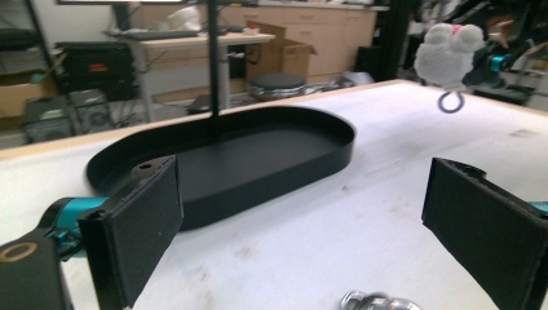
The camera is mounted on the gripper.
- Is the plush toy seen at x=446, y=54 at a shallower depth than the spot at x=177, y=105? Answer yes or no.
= Yes.
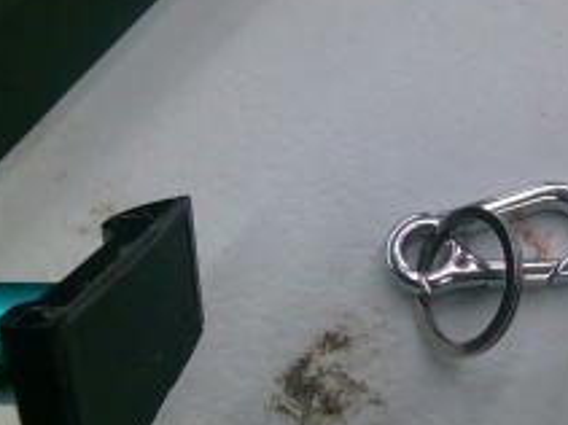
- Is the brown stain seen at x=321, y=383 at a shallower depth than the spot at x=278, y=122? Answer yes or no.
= Yes.
